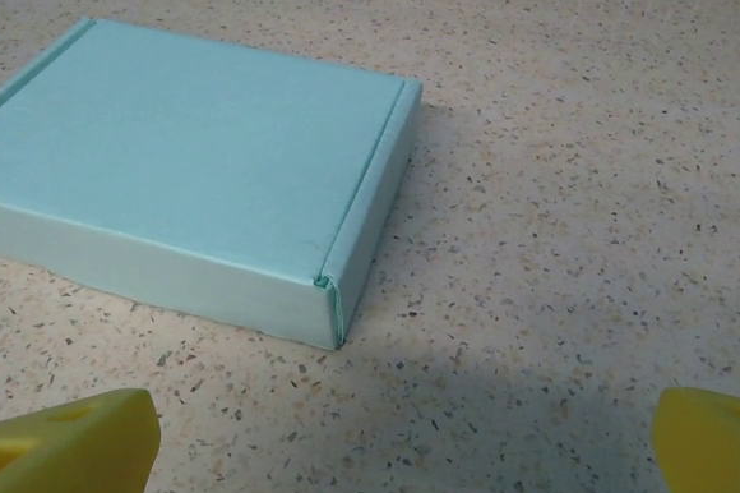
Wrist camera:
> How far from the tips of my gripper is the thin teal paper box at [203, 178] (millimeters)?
110 mm.
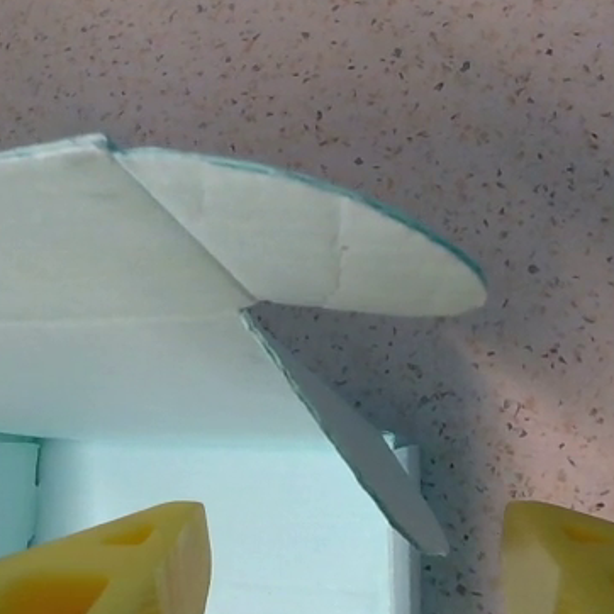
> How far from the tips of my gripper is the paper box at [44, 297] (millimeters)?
55 mm.
